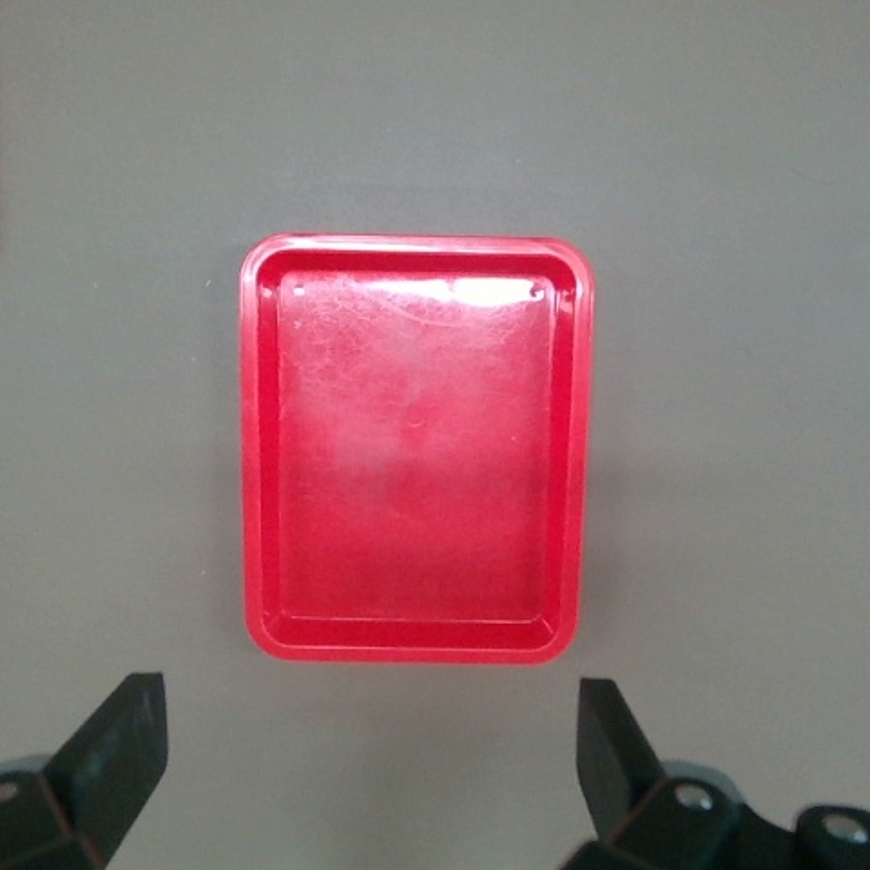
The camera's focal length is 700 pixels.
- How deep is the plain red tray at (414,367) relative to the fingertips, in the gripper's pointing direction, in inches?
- ~15.9 in
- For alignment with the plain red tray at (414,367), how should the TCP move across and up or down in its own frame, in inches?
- right 0.2 in, then up 2.7 in
